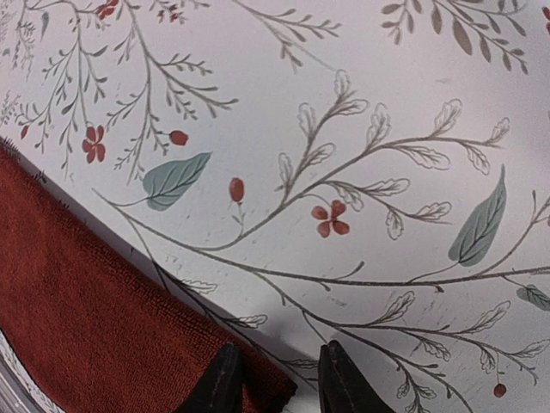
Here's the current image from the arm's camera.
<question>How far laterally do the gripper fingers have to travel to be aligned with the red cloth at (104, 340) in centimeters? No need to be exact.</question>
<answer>Left by 8 centimetres</answer>
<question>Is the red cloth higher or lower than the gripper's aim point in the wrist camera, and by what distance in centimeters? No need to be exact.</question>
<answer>Down by 2 centimetres</answer>
